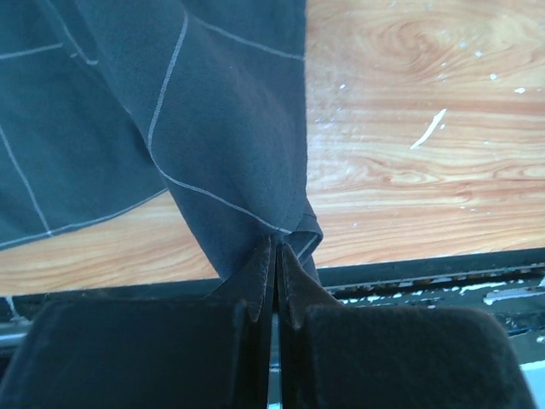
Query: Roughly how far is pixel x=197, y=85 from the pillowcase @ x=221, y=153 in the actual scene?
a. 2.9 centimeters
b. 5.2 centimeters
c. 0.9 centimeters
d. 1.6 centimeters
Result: a
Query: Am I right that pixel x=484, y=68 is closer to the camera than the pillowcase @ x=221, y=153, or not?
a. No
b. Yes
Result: a
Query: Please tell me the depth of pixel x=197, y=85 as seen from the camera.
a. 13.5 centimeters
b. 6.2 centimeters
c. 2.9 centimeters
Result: a
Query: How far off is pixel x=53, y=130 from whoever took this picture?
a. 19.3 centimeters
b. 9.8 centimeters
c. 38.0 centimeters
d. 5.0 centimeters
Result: a
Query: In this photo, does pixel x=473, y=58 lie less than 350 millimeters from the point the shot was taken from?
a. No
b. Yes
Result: b
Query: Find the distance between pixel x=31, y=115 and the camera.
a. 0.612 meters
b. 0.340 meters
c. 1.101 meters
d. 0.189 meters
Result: d
